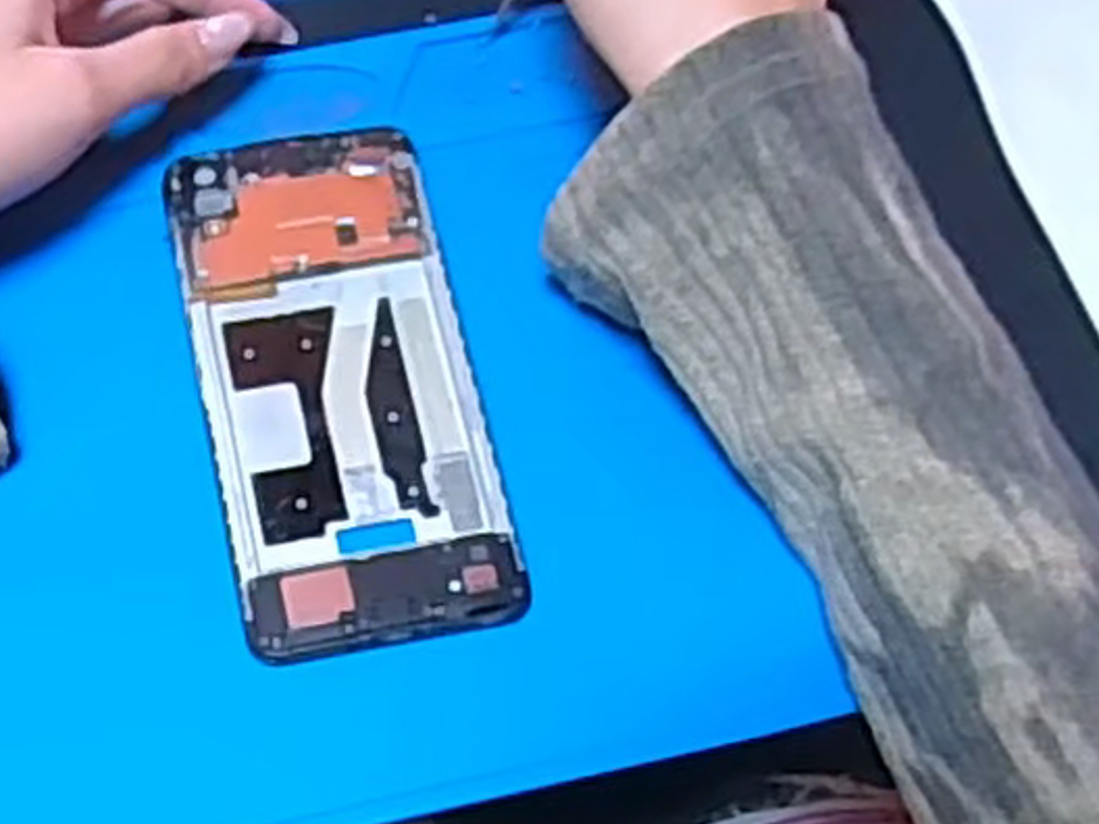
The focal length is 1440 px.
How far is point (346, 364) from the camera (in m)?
0.375
